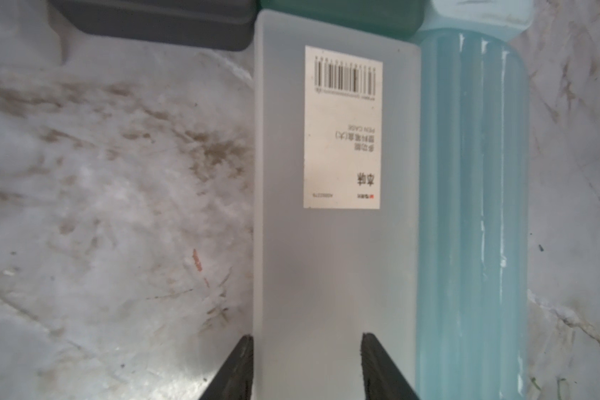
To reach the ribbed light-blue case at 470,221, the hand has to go right.
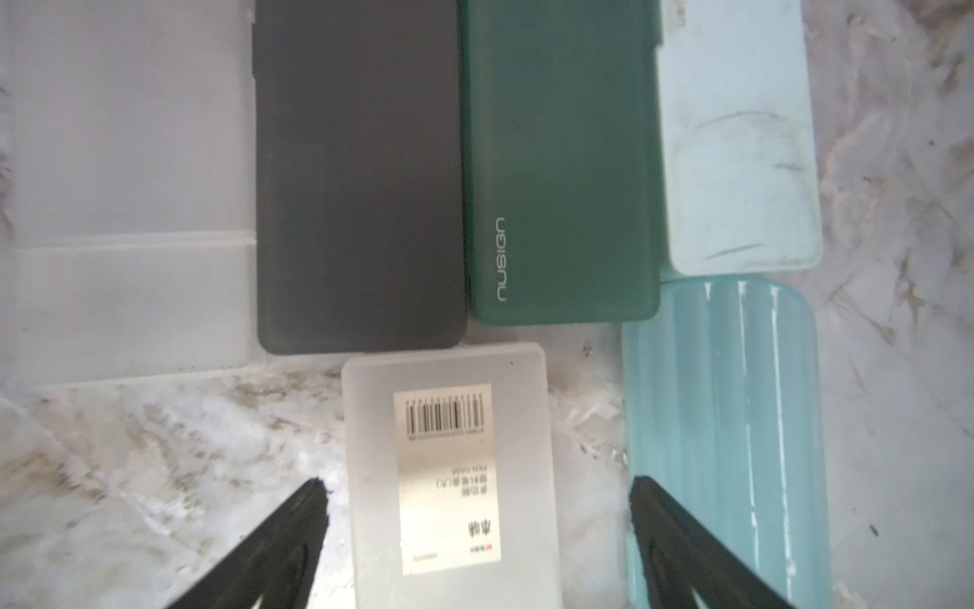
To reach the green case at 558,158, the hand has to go right.
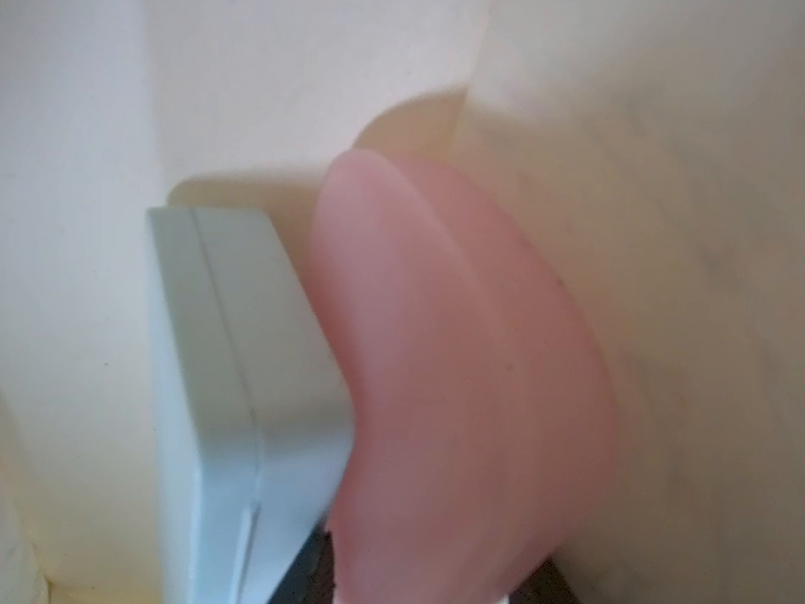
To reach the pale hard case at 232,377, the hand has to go left.
